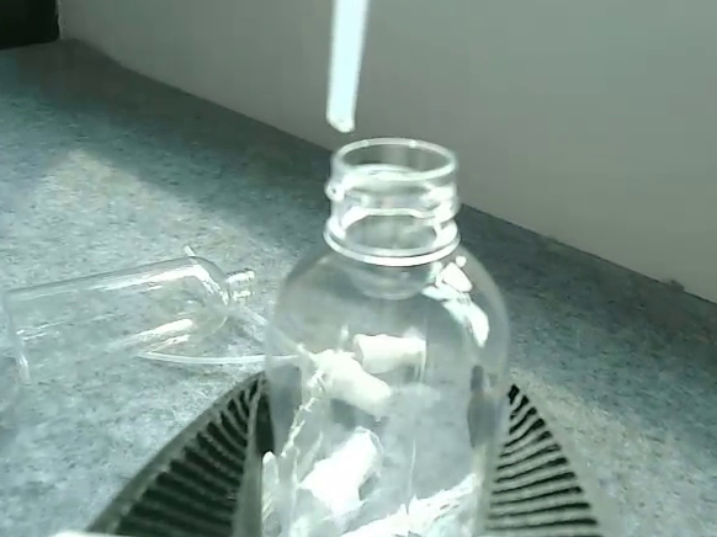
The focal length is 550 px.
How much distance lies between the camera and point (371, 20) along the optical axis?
452mm

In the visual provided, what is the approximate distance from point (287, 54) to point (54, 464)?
1.312 ft

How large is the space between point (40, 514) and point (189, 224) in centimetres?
21.3

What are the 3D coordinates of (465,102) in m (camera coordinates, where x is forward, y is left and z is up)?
(0.438, -0.084, 0.131)

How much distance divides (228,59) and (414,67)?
0.657 ft

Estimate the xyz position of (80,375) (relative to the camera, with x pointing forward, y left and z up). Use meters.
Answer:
(0.255, 0.126, -0.049)

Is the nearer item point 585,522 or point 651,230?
point 585,522

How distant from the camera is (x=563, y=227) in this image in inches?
17.28

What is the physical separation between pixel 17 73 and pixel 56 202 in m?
0.277

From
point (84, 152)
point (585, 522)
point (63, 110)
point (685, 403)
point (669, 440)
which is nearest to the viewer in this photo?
point (585, 522)

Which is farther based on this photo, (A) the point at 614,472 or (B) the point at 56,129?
(B) the point at 56,129

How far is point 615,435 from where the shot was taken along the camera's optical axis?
0.276 metres

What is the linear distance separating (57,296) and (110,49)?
43.0 centimetres

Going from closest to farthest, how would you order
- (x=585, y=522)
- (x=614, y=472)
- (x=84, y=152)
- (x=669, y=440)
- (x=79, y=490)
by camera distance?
(x=585, y=522) < (x=79, y=490) < (x=614, y=472) < (x=669, y=440) < (x=84, y=152)

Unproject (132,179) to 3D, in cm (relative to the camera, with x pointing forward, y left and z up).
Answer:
(41.7, 16.8, 6.6)

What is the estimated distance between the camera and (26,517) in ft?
0.648

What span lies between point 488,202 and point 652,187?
12.1 cm

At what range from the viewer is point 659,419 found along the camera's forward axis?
0.954 feet

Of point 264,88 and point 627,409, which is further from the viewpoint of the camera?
point 264,88

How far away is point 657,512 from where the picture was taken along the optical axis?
24.1 centimetres

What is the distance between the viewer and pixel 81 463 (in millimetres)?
219

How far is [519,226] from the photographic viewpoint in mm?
452

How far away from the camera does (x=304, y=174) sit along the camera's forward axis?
1.547ft
